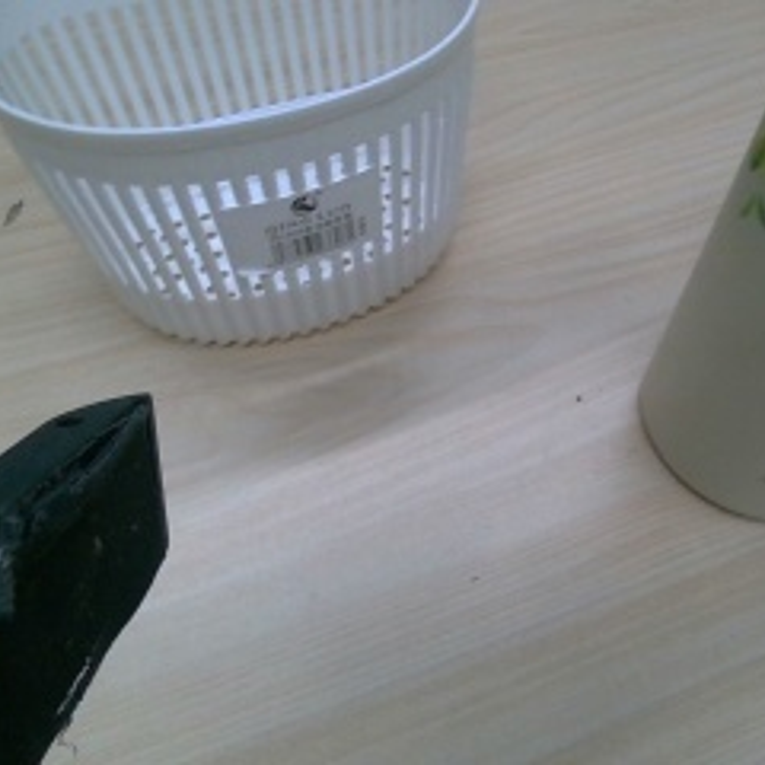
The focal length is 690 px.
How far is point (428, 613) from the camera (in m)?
0.21
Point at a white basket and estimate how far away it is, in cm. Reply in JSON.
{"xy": [237, 129], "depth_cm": 17.7}
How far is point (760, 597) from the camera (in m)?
0.21
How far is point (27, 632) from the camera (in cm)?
6.4
